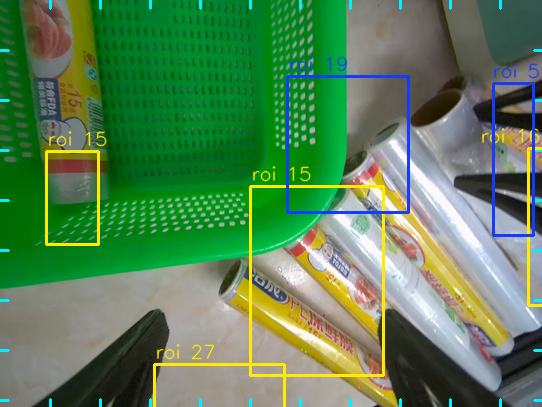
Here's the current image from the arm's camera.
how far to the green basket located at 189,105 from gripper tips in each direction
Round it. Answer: 0.08 metres left, 0.06 metres up and 0.17 metres forward in the hand's frame.
